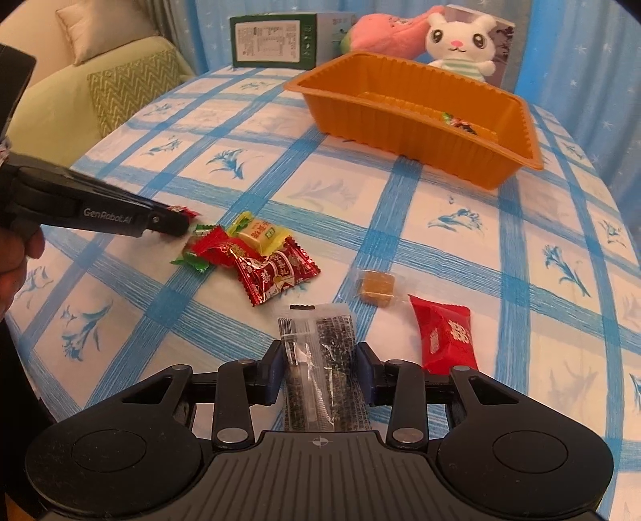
What's the camera's distance to the red packet at (445, 334)? Reply in plain English.
The red packet at (445, 334) appears at a camera distance of 152 mm.
Distance, the red packet at (445, 334) to the brown cube candy at (376, 287)? Reply in plain English.
The segment joining the red packet at (445, 334) and the brown cube candy at (376, 287) has a length of 57 mm.
Of point (321, 77) and the brown cube candy at (376, 287), which one is farther from the camera? Reply in plain English.
Comparing point (321, 77) and the brown cube candy at (376, 287), the more distant object is point (321, 77).
